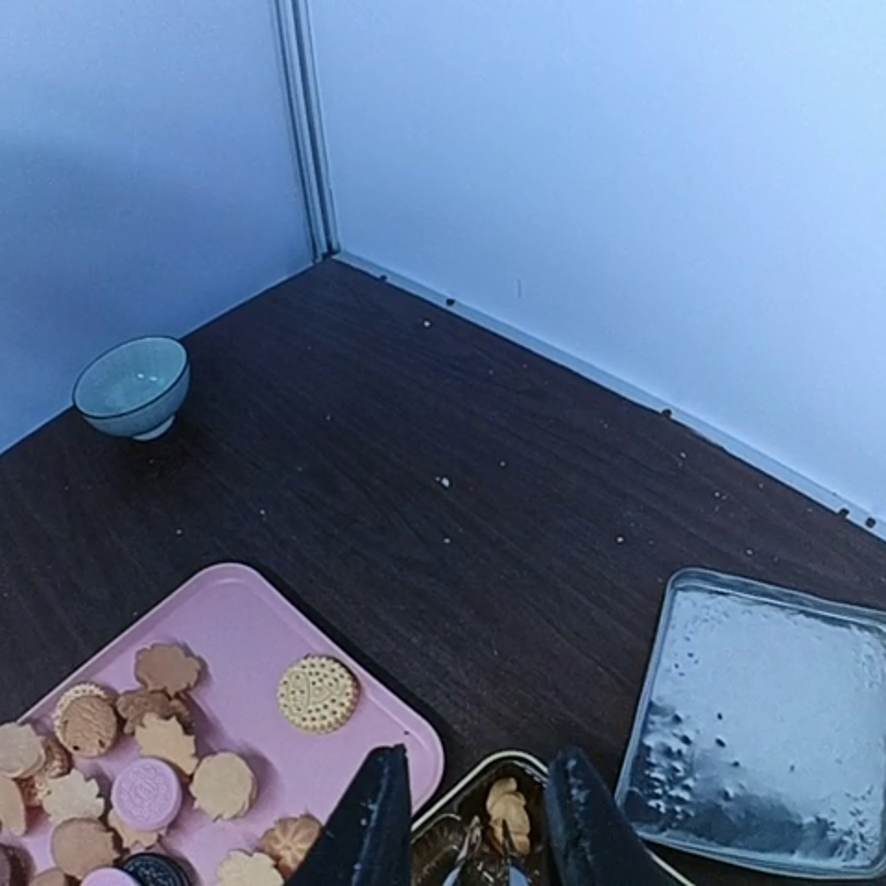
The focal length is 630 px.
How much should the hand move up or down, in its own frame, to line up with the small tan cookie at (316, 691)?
down: 187 mm
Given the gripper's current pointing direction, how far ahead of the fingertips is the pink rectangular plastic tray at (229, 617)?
~244 mm
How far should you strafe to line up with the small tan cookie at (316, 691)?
left: 91 mm
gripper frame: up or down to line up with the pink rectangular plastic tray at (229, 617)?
down
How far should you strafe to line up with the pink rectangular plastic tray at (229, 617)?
left: 161 mm
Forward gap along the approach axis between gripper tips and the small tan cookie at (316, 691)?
~191 mm
